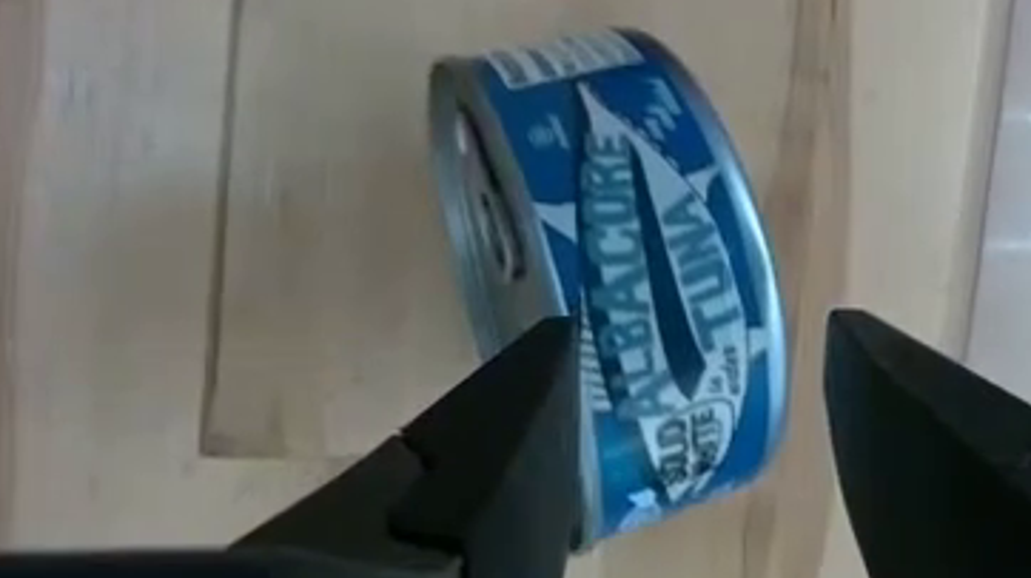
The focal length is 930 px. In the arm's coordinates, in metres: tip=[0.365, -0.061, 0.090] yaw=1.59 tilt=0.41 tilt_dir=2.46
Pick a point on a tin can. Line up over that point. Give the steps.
Tin can: pixel (590, 180)
Spot straight below the gripper: (679, 338)
Gap right in the image: about -0.012 m
Gap up in the image: about 0.021 m
Image right, in the arm's axes = (cos(yaw), sin(yaw)) = (cos(1.59), sin(1.59)) = (-0.019, 1.000)
Image up, in the arm's axes = (-sin(yaw), cos(yaw)) = (-1.000, -0.019)
Move = gap right * image right + gap up * image up = -0.012 * (-0.019, 1.000) + 0.021 * (-1.000, -0.019) = (-0.021, -0.012) m
New position = tip + move = (0.365, -0.061) + (-0.021, -0.012) = (0.344, -0.073) m
Distance to move = sqrt((-0.021)^2 + (-0.012)^2) = 0.024 m
Lined up before the move (within 0.02 m)? 0.024 >= 0.02, so no
